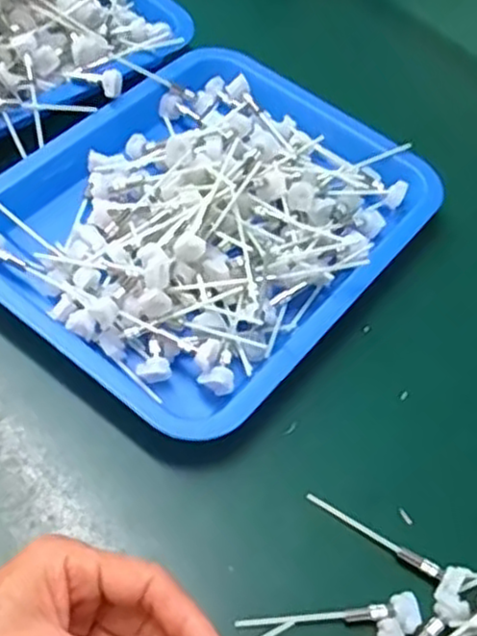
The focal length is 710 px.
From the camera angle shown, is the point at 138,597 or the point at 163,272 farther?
the point at 163,272

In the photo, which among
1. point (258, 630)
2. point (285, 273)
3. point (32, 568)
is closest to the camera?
point (32, 568)

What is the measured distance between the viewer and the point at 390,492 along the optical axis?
0.401 metres

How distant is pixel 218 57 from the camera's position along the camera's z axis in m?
0.561

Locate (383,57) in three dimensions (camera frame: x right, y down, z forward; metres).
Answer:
(0.141, -0.255, 0.723)

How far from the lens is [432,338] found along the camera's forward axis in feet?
1.570

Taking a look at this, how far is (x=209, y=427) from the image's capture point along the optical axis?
0.377m

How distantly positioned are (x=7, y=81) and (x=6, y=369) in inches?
8.66

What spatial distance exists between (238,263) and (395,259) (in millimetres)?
107

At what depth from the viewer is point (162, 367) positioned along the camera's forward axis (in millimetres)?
408

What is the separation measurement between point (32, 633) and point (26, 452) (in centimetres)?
14.5

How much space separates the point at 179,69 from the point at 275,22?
0.233 m

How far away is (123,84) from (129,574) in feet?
1.218

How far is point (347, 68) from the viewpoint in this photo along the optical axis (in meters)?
0.727

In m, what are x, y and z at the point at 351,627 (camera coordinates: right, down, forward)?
(0.056, 0.154, 0.352)

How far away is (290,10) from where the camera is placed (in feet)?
2.408

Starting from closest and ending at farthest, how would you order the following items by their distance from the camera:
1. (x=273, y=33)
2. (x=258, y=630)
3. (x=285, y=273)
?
(x=258, y=630) → (x=285, y=273) → (x=273, y=33)

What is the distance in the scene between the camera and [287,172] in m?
0.484

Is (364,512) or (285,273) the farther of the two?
(285,273)

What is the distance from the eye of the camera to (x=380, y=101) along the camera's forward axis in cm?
72.1

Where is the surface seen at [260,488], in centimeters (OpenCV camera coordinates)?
(1.2, 9.5, 39.4)

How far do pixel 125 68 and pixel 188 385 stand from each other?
10.10 inches

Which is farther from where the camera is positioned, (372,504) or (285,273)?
(285,273)
